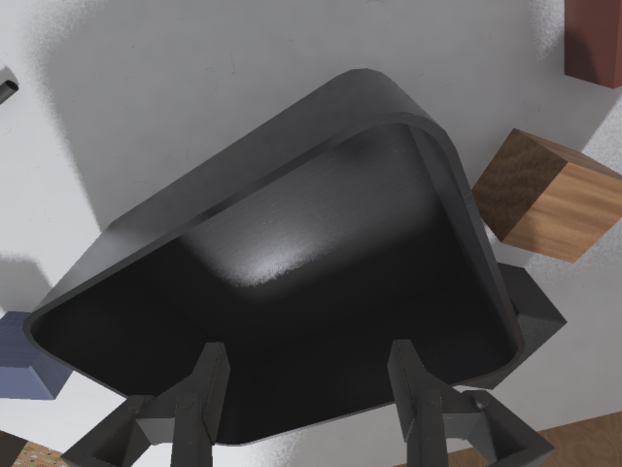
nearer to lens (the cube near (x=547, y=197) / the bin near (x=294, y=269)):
the cube
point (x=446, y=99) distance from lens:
16.0 cm
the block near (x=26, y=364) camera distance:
21.5 cm
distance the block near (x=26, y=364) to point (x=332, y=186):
23.4 cm
